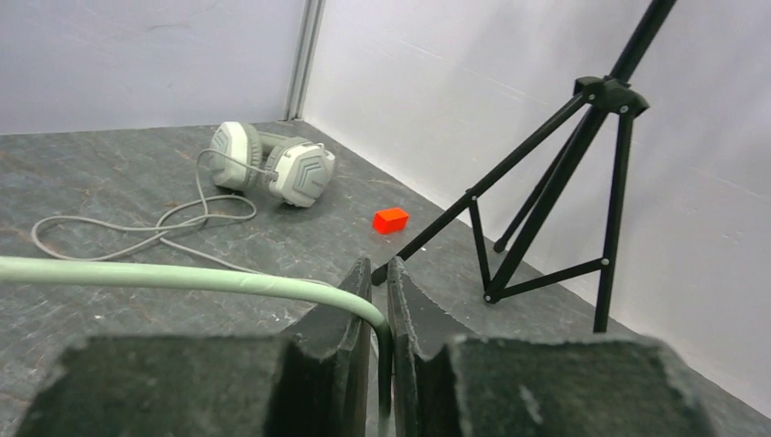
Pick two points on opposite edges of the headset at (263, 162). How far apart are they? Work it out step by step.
Physical size ≈ 16.5 cm
Opposite edges: (211, 149), (330, 179)
Apparent size = √((330 − 211)² + (179 − 149)²) = 123 px
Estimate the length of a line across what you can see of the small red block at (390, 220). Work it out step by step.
Physical size ≈ 5.7 cm
Opposite edges: (373, 224), (408, 216)
Apparent size = √((408 − 373)² + (224 − 216)²) = 36 px
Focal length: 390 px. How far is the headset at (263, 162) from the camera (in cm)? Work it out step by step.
Distance = focal length × physical size / apparent size = 390 × 16.5 / 123 = 52.3 cm
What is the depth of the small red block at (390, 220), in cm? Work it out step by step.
Distance = focal length × physical size / apparent size = 390 × 5.7 / 36 = 61.8 cm
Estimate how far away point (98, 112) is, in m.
0.658
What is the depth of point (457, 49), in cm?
68.1
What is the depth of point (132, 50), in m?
0.647
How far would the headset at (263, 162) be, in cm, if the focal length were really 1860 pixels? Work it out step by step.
Distance = focal length × physical size / apparent size = 1860 × 16.5 / 123 = 249.5 cm
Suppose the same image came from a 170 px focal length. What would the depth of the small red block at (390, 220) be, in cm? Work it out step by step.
Distance = focal length × physical size / apparent size = 170 × 5.7 / 36 = 26.9 cm
